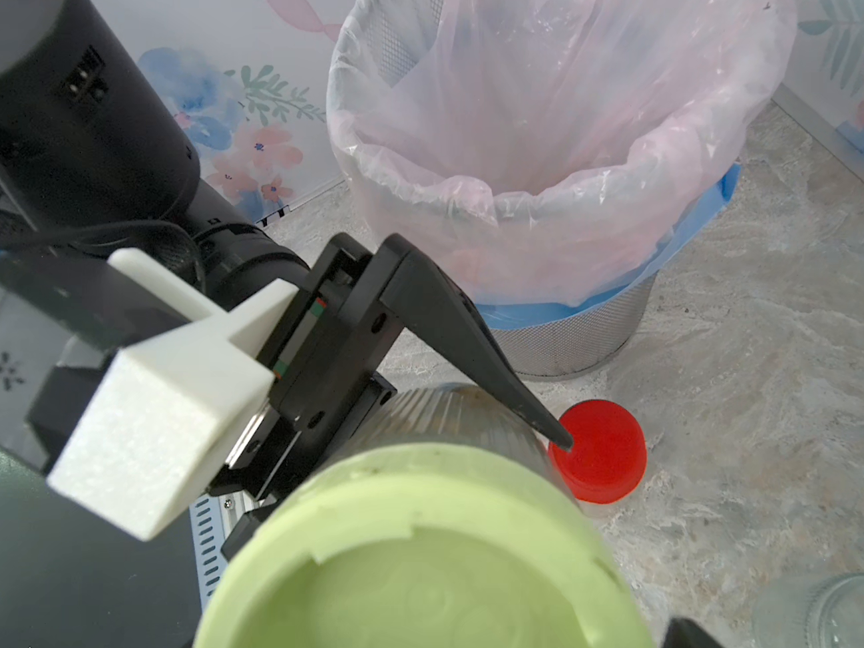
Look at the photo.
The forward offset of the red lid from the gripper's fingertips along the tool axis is 0.21 metres.
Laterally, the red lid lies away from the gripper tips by 0.10 metres to the right.
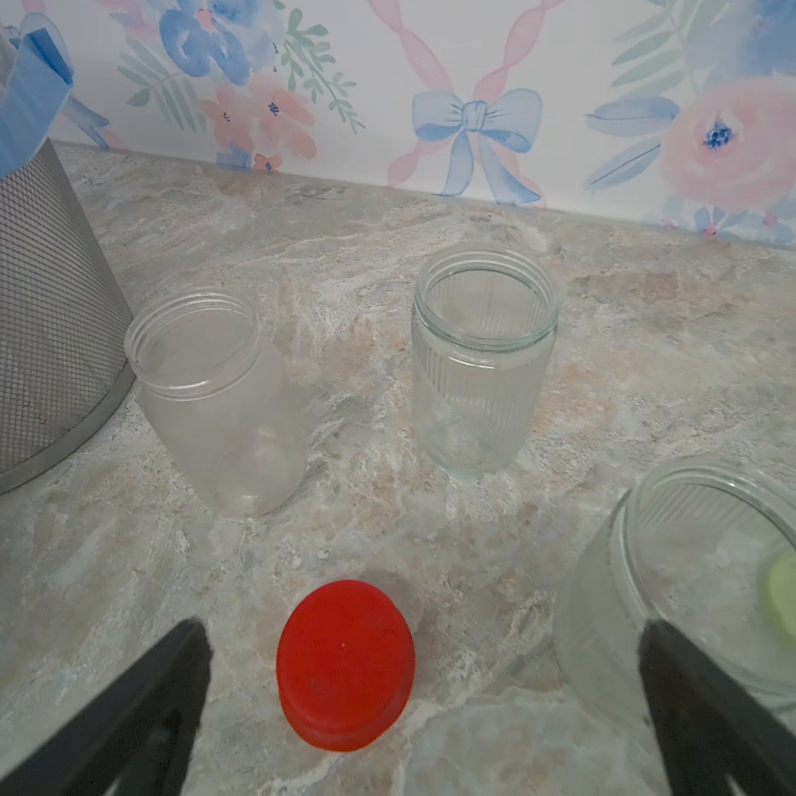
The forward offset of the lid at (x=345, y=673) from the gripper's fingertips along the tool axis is 0.08 metres.
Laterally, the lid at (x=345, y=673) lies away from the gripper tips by 0.04 metres to the left.
